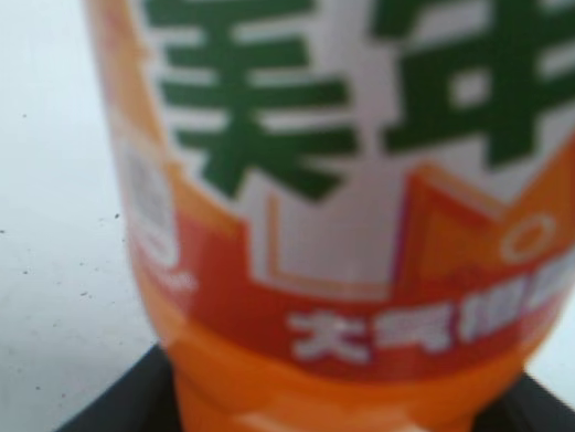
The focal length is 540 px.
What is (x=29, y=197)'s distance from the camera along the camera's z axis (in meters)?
0.223

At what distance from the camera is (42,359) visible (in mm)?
185

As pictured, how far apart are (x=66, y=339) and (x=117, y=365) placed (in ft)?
0.068

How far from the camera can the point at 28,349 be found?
187 millimetres

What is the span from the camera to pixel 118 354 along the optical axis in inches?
7.31

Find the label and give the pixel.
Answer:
[375, 156]

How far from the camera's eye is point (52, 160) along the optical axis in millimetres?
231

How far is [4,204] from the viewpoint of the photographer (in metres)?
0.221

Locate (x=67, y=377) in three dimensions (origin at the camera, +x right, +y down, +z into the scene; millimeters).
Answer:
(-71, 52, 181)

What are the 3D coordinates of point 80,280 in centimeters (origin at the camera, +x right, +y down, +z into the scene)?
(-7.5, 2.3, 20.3)

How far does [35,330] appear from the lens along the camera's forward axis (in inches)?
7.53

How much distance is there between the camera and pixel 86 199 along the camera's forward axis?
0.731ft
